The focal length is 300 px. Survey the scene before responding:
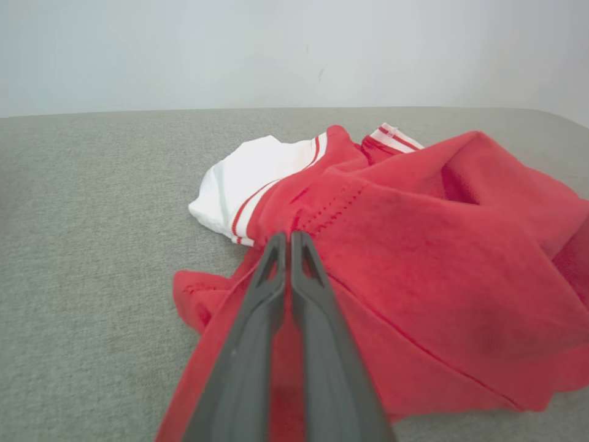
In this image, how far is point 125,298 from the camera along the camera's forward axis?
6.06 inches

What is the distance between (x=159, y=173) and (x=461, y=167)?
21.3 centimetres

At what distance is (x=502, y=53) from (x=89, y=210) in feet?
2.706

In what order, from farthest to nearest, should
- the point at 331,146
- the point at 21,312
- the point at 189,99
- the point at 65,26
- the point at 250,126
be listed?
the point at 189,99 > the point at 65,26 > the point at 250,126 > the point at 331,146 > the point at 21,312

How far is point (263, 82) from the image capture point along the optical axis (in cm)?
53.0

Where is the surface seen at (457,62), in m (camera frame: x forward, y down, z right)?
(0.627, -0.332, 0.341)

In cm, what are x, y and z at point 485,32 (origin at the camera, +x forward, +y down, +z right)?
(60.5, -38.3, 38.7)

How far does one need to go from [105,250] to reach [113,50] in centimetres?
40.5

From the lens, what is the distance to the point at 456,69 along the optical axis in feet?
2.088

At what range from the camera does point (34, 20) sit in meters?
0.378

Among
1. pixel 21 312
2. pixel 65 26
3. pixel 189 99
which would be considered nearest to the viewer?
pixel 21 312

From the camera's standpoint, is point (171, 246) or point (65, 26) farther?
point (65, 26)

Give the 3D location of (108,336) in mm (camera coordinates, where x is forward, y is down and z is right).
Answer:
(139, 58, -93)

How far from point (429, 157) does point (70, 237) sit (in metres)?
0.216

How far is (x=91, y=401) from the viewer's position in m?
0.120

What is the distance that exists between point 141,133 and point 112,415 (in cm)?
25.2

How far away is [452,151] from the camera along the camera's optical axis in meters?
0.159

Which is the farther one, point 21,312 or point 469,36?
point 469,36

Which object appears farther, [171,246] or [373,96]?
[373,96]

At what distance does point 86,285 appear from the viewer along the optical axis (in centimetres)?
15.6

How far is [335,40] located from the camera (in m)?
0.527

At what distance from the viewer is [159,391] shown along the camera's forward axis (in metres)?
0.127

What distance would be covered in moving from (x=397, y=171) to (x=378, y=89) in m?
0.540
